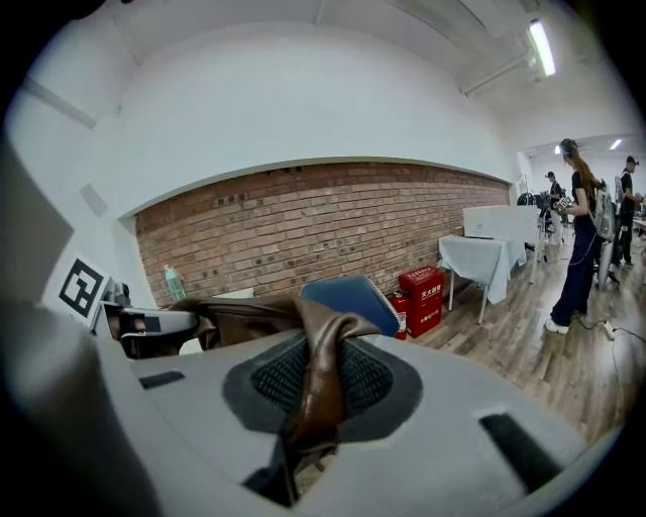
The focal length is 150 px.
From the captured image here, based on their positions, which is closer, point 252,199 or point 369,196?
point 252,199

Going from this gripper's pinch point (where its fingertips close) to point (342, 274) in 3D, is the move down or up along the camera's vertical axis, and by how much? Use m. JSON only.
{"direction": "down", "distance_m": 0.075}

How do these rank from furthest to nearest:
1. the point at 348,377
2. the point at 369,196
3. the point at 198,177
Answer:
the point at 369,196
the point at 198,177
the point at 348,377

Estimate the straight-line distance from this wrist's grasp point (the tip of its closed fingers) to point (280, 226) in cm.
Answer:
86.9

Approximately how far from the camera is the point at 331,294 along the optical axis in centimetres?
61.1

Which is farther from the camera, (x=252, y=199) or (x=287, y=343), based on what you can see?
(x=252, y=199)

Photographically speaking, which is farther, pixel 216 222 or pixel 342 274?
pixel 342 274

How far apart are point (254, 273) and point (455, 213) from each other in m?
1.954

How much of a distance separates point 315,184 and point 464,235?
138.3cm

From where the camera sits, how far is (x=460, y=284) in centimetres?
148.9

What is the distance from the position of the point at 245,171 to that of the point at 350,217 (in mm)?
704

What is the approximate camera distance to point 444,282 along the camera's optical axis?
1308 mm

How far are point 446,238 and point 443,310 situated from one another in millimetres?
739

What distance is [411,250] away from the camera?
3.847 feet

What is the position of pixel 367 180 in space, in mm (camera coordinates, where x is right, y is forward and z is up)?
(314, 1002, 540)

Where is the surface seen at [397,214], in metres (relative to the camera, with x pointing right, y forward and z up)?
(0.569, 1.096, 0.320)

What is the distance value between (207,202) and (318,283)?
827 mm

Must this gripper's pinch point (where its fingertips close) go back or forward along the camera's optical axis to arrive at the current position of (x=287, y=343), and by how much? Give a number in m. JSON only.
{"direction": "back", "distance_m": 0.024}

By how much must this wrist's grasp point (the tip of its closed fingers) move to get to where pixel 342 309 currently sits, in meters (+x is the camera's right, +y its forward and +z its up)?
(0.082, 0.485, -0.164)

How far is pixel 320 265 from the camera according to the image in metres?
0.994

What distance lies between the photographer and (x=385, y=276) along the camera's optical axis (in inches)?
44.57

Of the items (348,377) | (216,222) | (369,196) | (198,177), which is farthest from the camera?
(369,196)

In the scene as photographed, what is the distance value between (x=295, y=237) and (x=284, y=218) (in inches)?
5.38

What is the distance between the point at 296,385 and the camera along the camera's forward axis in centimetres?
8.2

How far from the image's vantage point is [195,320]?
6.12 inches

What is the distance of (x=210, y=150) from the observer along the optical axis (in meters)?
0.619

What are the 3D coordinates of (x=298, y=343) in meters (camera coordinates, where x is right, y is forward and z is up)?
(-0.016, 0.087, -0.055)
